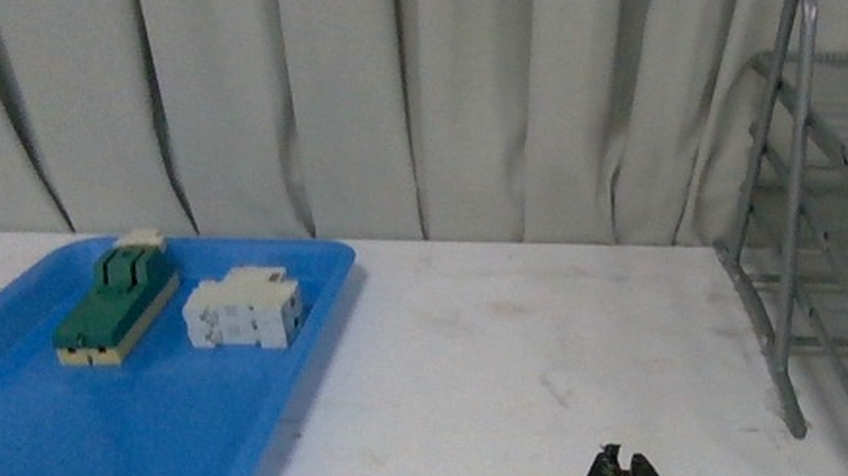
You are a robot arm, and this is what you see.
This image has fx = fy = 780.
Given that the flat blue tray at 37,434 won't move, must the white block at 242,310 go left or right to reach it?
left
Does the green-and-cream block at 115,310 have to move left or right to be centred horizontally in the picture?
right
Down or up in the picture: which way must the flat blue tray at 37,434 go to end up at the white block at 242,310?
up
